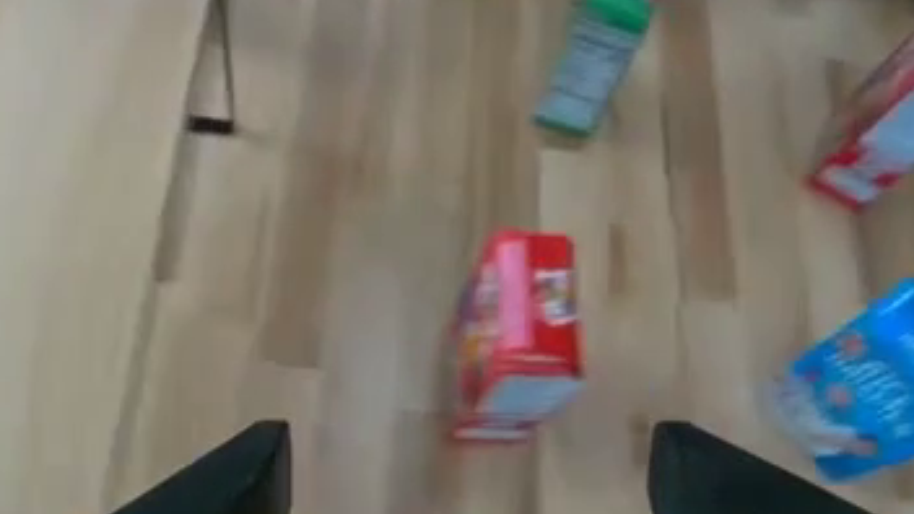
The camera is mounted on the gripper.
(1) Work out how far the red box seen at (523, 330) is from the camera's viewpoint. Give it in cm. Tell me briefly.
Solution: About 37.8 centimeters.
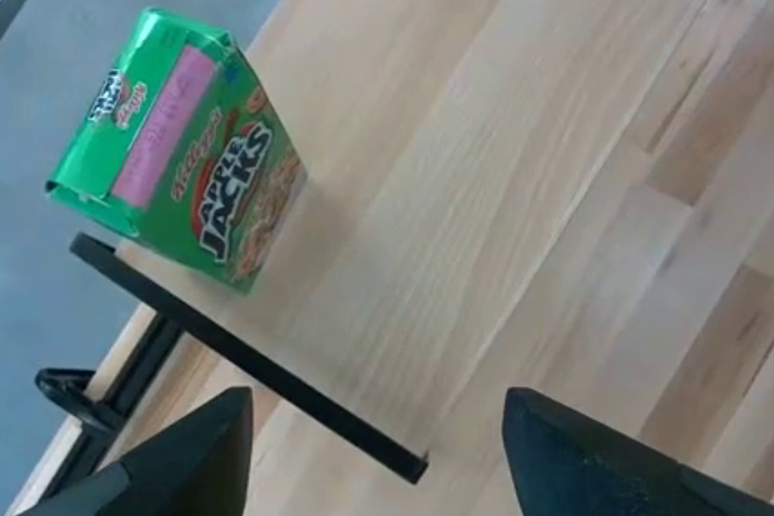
(2) Work out how far the green cereal box seen at (186, 148) is from the camera's viewpoint. Give it in cm. Tell me briefly.
Solution: About 20.0 centimeters.
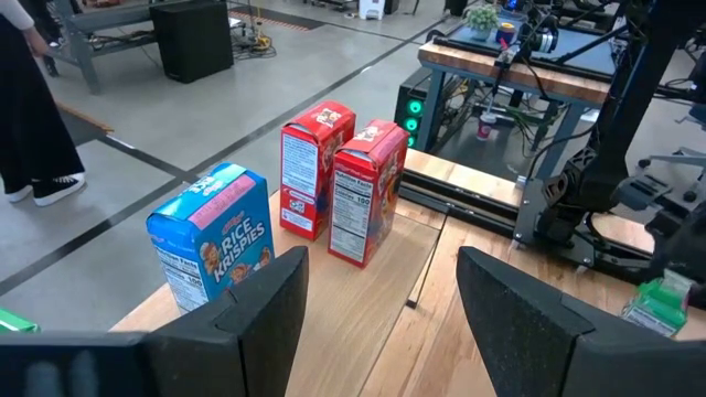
(3) Work out how far the blue box seen at (210, 238) is from the camera's viewpoint. Give it in cm. Tell me briefly.
Solution: About 22.0 centimeters.
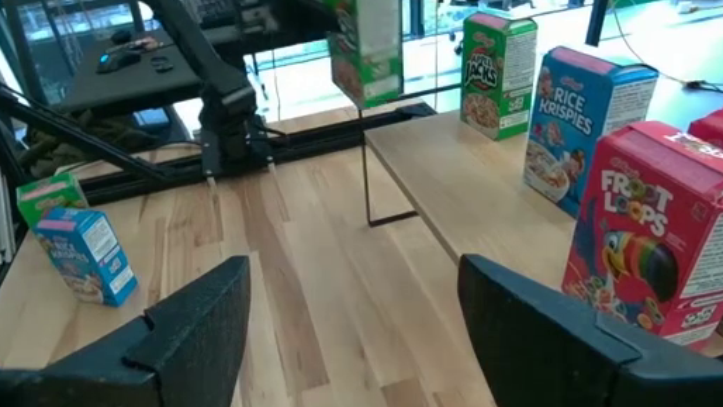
(4) Work out how far the held box seen at (365, 28) is from the camera's viewpoint. Give it in cm. Tell me briefly.
Solution: About 39.5 centimeters.
